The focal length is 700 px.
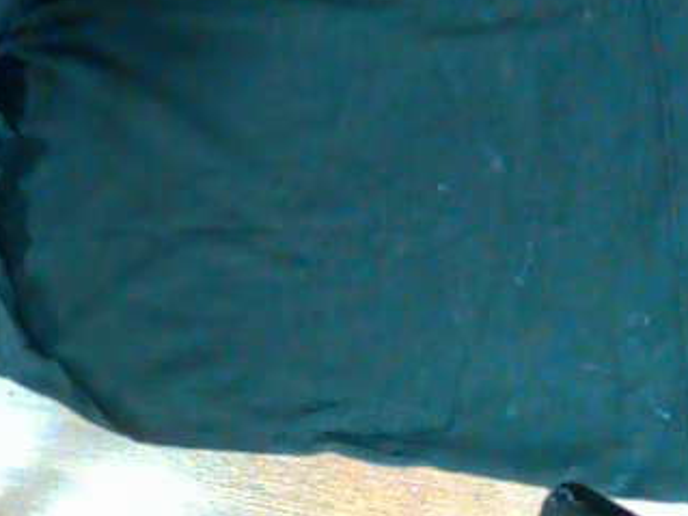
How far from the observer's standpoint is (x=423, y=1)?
0.320m

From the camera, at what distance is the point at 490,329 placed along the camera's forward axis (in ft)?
1.046

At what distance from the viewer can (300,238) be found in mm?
342

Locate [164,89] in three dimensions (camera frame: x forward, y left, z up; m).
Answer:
(0.358, 0.094, 0.088)

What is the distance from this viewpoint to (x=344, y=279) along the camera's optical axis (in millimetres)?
337

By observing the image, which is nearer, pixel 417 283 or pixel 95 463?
pixel 417 283

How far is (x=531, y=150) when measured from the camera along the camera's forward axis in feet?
1.019

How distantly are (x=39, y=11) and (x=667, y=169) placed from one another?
12.83 inches

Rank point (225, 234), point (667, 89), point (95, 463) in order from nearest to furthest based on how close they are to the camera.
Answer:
point (667, 89) < point (225, 234) < point (95, 463)

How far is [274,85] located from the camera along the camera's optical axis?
34.2 centimetres

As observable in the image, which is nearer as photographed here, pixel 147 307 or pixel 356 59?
pixel 356 59

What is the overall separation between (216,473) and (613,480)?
19.0 cm

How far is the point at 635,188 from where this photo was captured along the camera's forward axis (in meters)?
0.300

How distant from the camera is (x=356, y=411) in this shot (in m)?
0.337

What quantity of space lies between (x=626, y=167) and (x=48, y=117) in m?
0.296

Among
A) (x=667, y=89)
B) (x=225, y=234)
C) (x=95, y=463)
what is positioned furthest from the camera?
(x=95, y=463)

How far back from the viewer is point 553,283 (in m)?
0.311

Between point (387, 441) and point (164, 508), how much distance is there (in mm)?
136

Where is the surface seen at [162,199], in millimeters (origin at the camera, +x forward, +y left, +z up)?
(363, 96, 31)

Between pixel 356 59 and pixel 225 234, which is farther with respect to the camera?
pixel 225 234

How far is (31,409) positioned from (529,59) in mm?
330

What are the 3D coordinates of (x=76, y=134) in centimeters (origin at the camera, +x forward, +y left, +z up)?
(37.5, 14.9, 6.9)

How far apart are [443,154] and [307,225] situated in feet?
0.235
